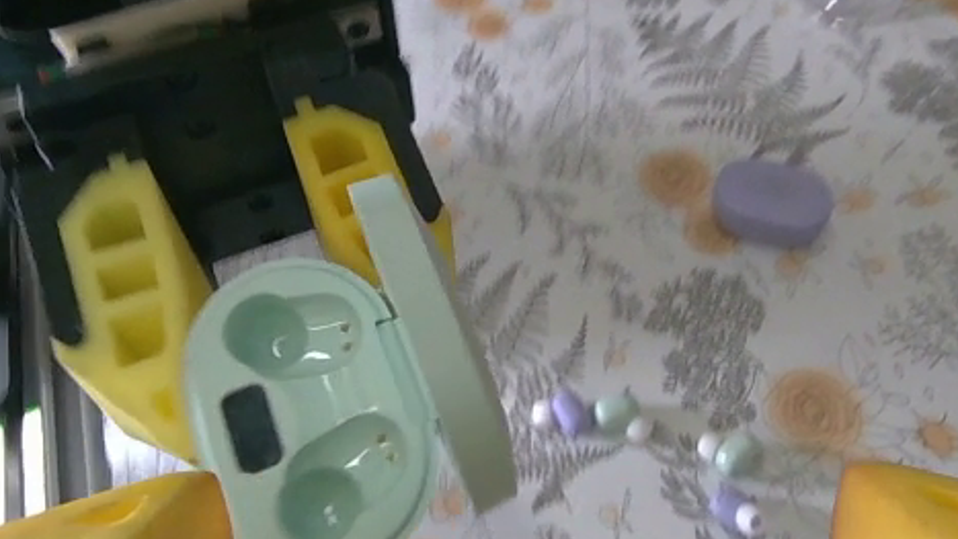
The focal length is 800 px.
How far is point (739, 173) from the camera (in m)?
0.417
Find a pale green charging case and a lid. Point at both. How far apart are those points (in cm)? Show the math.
Pale green charging case: pixel (323, 382), depth: about 14.8 cm
Lid: pixel (415, 273), depth: about 12.0 cm
Gap across the image: about 3.1 cm
Depth gap = 14.8 - 12.0 = 2.8 cm
Total distance = sqrt(gap across the image^2 + depth gap^2) = sqrt(3.1^2 + 2.8^2) = 4.2 cm
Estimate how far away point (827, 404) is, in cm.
36.4
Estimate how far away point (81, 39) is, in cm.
18.0
